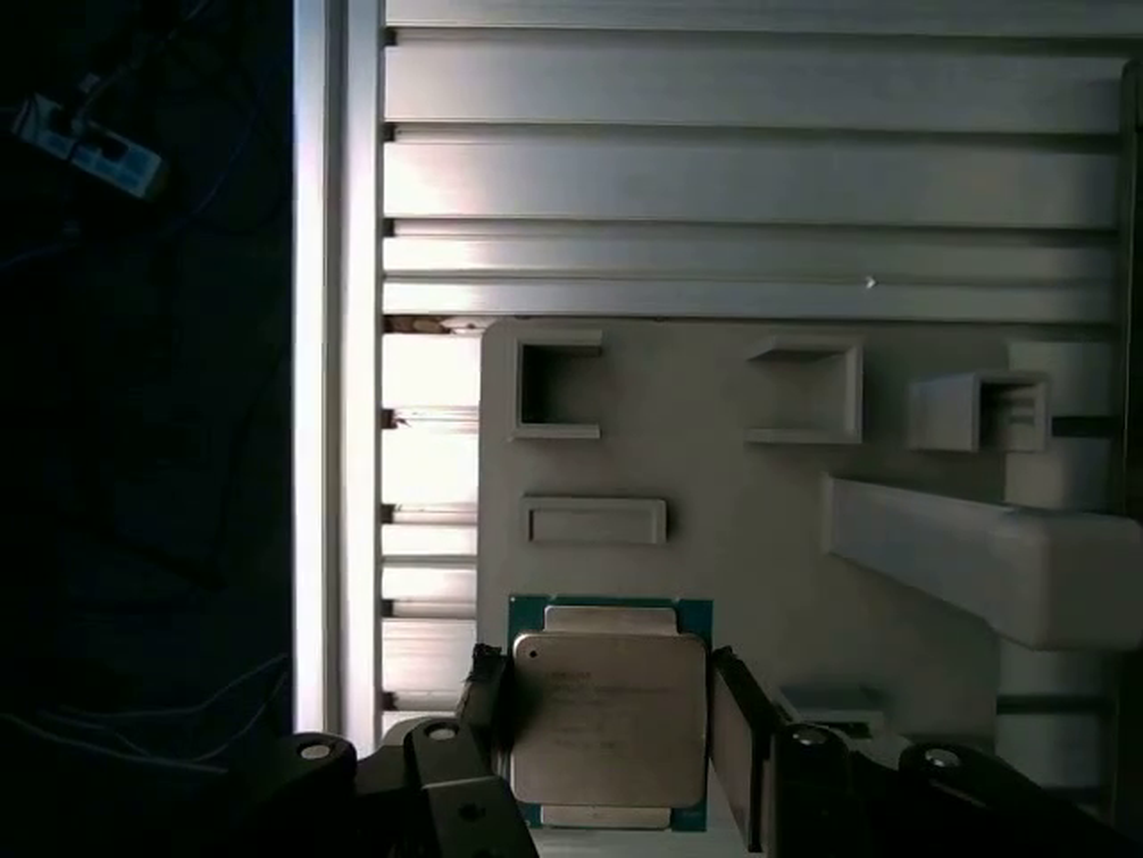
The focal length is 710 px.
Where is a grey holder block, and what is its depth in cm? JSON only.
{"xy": [815, 370], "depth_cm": 28.4}
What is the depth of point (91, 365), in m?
1.106
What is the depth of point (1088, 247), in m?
0.294
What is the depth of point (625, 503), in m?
0.278
